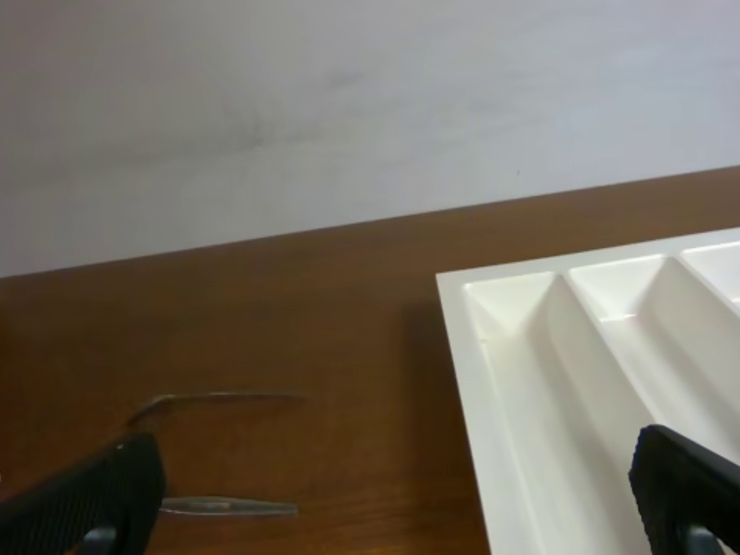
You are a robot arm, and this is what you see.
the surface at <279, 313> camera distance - 47.2 centimeters
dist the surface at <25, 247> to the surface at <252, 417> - 46.7 centimeters
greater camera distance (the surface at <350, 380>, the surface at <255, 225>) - The surface at <255, 225>
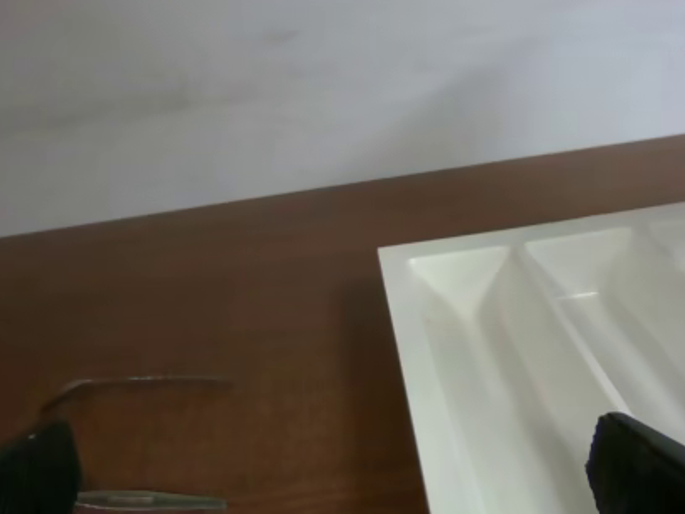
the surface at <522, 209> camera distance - 50.6 centimeters
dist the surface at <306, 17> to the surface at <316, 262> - 24.7 centimeters
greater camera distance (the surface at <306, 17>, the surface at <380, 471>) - The surface at <306, 17>
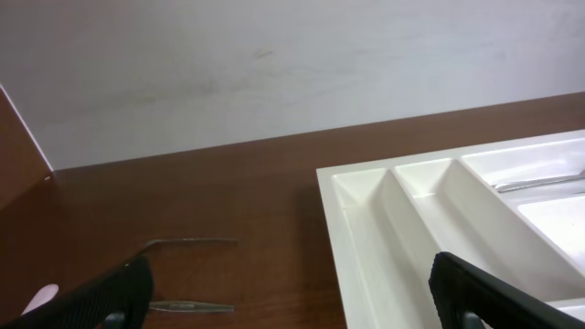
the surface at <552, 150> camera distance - 36.4 centimeters
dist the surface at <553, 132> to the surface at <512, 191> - 20.2 centimeters
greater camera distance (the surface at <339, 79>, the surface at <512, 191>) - The surface at <339, 79>
